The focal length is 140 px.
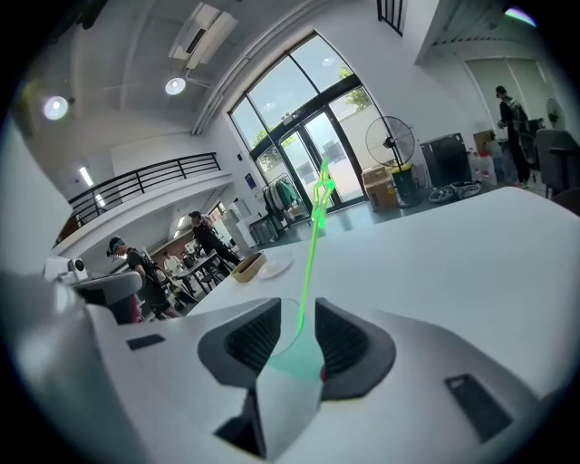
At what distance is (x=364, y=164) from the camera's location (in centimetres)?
279.9

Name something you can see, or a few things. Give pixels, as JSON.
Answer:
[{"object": "star stick", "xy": [311, 254]}, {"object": "cup", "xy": [294, 358]}]

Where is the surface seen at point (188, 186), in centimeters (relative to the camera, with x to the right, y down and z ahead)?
(-296.7, -122.7, 313.3)

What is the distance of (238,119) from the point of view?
3.510 metres

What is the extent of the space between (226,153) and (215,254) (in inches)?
141.68

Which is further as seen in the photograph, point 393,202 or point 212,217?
point 212,217

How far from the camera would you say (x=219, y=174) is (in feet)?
12.894

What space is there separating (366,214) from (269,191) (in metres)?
2.489

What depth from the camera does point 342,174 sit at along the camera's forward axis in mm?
3145

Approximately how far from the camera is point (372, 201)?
2333mm

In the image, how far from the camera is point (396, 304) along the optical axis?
0.185 metres

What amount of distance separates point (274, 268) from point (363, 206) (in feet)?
10.007

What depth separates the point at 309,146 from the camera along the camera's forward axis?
313.2cm

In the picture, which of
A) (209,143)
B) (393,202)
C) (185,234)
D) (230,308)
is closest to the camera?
(230,308)

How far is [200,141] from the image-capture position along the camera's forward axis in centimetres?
382.8

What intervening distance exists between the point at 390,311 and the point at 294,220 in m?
4.366

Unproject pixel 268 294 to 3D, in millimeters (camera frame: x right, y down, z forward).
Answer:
(-80, 194, 391)

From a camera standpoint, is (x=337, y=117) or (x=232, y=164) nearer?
(x=337, y=117)
